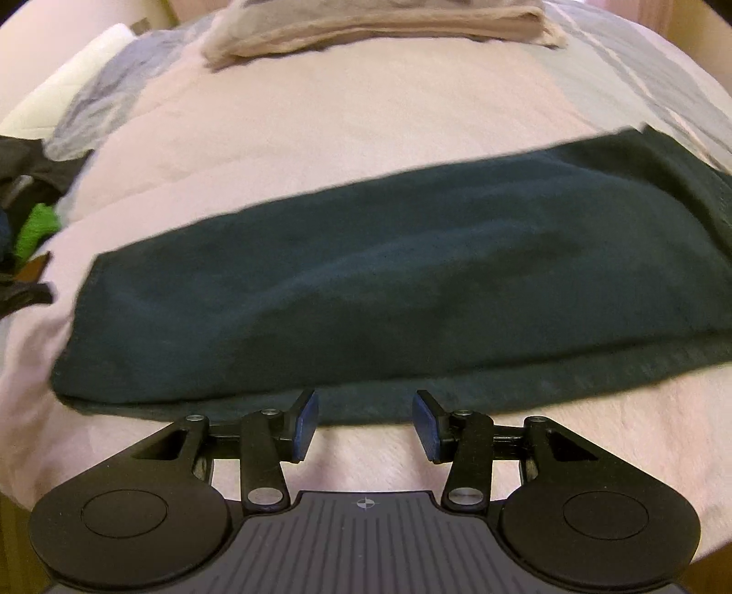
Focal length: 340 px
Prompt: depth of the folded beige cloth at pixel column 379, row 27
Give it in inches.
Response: Approximately 18.2 inches.

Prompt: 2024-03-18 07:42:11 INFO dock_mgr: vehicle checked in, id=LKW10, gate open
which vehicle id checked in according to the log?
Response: LKW10

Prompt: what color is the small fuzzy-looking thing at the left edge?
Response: bright green

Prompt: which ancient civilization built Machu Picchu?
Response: Machu Picchu was built by the Inca, though in the 15th century rather than in ancient times.

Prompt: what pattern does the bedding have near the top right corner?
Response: wide greyish stripes

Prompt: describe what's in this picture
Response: A two-fingered black gripper is over a pale bed with a long dark cloth laid across it and a beige, pillow-like item at the top.

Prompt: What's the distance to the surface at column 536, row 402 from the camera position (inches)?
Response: Approximately 5.9 inches.

